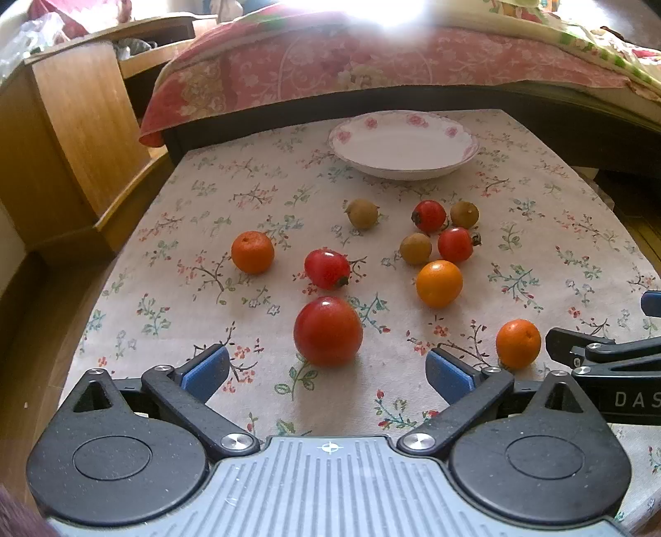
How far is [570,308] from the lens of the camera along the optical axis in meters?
0.191

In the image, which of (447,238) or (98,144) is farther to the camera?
(98,144)

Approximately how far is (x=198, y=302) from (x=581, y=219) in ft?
1.292

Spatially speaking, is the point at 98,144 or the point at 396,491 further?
the point at 98,144

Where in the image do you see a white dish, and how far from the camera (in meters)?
(403,143), 0.373 meters

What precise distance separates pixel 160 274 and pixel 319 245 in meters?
0.158

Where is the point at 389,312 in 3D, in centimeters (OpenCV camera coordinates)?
(4.3, 2.3, 21.7)

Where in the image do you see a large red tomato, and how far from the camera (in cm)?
[329, 331], 17.2 cm

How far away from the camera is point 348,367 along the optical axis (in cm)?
19.1

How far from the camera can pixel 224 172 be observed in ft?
1.287

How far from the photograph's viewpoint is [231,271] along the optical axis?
0.262m

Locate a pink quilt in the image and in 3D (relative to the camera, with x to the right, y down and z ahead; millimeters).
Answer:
(331, 62), at (2, -339, 397)

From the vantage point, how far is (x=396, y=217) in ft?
0.940

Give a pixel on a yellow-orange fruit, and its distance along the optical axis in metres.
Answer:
[439, 283], 0.200 metres

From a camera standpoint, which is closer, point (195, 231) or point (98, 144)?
point (195, 231)

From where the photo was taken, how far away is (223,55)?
38.8cm

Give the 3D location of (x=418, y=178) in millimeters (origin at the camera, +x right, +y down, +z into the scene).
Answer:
(91, -104, 297)

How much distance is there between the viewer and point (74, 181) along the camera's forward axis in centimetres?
55.2

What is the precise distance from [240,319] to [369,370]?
0.338 ft

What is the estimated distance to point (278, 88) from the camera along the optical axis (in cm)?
42.1

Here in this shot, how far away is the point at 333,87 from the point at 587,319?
17.94 inches
